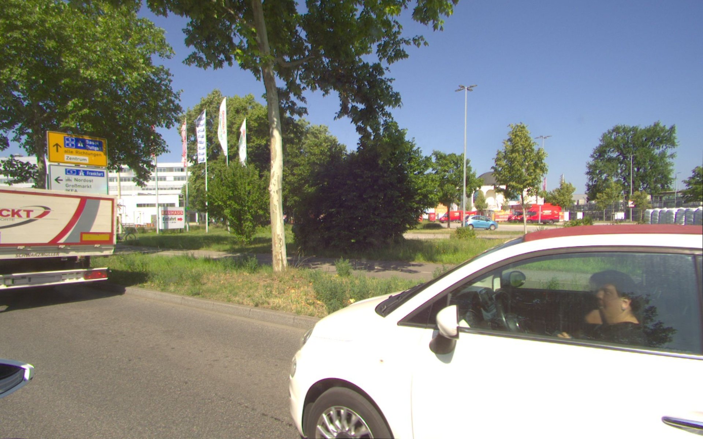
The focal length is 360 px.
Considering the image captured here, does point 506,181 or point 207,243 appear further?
point 207,243

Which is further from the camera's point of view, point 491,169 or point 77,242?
point 491,169

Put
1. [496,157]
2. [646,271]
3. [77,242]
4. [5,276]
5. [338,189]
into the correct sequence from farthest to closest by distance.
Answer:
[496,157] > [338,189] > [5,276] > [77,242] > [646,271]

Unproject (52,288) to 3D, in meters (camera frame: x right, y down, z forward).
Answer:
(-7.54, 1.52, 9.06)

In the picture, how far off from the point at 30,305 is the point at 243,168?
50.2 ft

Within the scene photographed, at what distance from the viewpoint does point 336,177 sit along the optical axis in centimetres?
1571

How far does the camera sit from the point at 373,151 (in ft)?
47.2

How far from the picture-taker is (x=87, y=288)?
8.98 metres

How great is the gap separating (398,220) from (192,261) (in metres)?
7.95

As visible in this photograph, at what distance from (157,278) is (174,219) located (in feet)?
94.6

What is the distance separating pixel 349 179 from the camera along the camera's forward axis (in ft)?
47.5

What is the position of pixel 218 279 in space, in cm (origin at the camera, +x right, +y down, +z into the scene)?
(-337, 130, 909)

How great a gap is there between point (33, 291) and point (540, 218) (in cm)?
5590

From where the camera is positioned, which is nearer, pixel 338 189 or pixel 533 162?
pixel 338 189

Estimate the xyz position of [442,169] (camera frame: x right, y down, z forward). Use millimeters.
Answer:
(8837, -5352, 35291)

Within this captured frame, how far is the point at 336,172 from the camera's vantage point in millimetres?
15342

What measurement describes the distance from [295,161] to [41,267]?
18889mm

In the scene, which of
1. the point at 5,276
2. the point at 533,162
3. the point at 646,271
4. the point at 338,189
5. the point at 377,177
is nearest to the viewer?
the point at 646,271

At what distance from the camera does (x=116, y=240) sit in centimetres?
773

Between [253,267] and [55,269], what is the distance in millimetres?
4490

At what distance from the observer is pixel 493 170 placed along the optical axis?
67.9 ft

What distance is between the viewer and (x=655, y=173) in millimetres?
79581

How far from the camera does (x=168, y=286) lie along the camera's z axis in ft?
26.3
